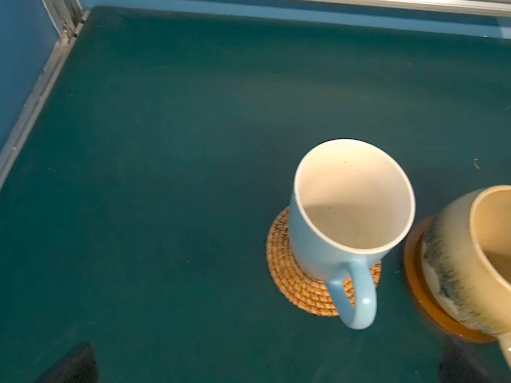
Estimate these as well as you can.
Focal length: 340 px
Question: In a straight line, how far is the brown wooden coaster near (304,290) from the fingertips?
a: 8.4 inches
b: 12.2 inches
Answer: a: 8.4 inches

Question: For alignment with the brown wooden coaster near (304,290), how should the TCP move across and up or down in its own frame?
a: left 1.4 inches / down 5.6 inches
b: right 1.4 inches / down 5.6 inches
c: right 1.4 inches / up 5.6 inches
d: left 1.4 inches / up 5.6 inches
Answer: b: right 1.4 inches / down 5.6 inches

